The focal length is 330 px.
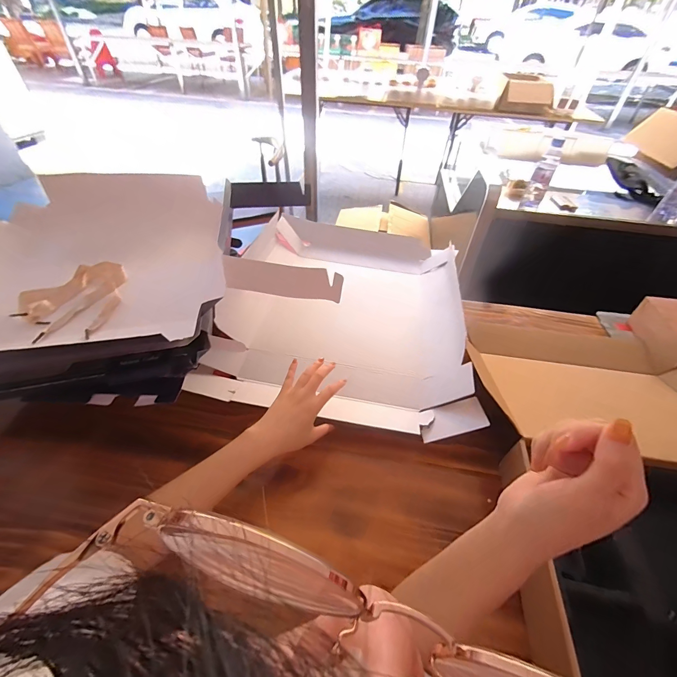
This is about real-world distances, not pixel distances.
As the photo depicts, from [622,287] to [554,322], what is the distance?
0.778 m

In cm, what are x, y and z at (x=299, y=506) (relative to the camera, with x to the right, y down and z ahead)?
(-5.5, 23.8, 46.3)

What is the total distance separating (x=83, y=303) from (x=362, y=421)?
1.600 feet

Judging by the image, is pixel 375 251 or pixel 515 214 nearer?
pixel 375 251

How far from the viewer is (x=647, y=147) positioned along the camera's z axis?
1.469 m

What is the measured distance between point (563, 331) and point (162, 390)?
2.765ft

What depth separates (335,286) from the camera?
0.464m

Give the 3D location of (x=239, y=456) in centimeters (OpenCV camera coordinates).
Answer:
(-12.7, 15.1, 42.0)

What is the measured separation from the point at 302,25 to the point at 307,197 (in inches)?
68.86

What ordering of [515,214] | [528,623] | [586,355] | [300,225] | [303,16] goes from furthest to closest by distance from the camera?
[303,16] > [515,214] > [300,225] > [586,355] > [528,623]

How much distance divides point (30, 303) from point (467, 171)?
192.6 centimetres

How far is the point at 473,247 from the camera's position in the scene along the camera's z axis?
1147mm

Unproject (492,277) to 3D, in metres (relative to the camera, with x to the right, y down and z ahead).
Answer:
(0.662, -0.262, 1.404)

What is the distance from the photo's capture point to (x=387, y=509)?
0.477 m

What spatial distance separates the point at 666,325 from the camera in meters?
0.711

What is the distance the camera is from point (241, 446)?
42.3cm

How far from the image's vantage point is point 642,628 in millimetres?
343

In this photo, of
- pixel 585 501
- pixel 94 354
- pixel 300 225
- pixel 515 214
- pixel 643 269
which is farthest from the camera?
pixel 643 269

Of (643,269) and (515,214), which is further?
(643,269)

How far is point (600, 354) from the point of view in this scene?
724mm

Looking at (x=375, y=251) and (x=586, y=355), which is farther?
(x=375, y=251)

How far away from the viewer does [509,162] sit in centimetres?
137.0

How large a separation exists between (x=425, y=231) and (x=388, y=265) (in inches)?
48.74
